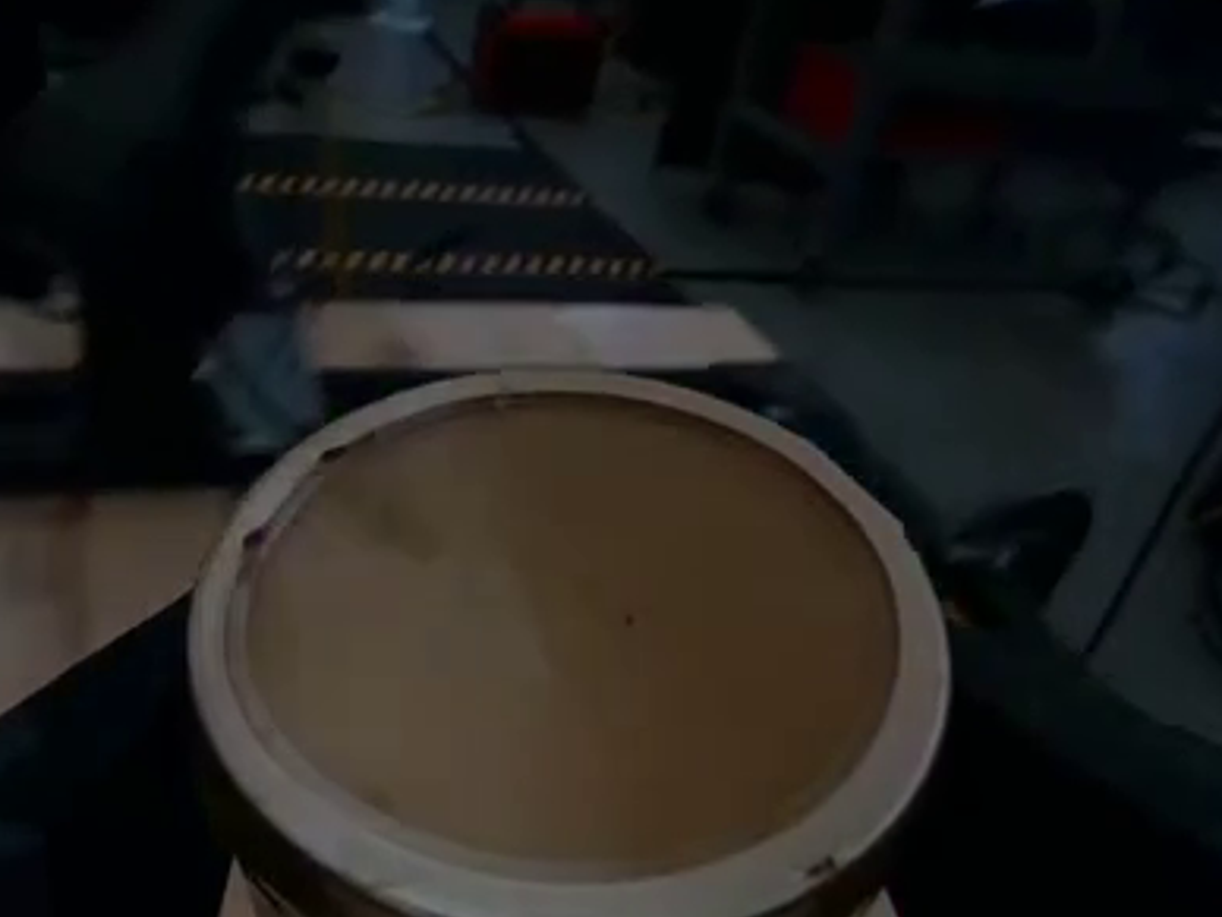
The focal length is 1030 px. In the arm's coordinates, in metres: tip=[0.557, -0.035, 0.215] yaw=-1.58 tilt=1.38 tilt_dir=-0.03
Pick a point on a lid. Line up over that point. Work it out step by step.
Lid: pixel (577, 628)
Where the gripper would land: (559, 617)
Offset right in the picture ≈ -0.001 m
Offset up in the picture ≈ -0.012 m
Picture right, in the arm's axes = (cos(yaw), sin(yaw)) = (cos(-1.58), sin(-1.58)) = (-0.009, -1.000)
Picture up, in the arm's axes = (-sin(yaw), cos(yaw)) = (1.000, -0.009)
Move = offset right × picture right + offset up × picture up = -0.001 × (-0.009, -1.000) + (-0.012) × (1.000, -0.009) = (-0.012, 0.001) m
Target = tip + move = (0.557, -0.035) + (-0.012, 0.001) = (0.545, -0.034) m
Distance to move = √((-0.012)² + 0.001²) = 0.012 m
Lined up before the move (within 0.02 m)? 0.012 < 0.02, so yes
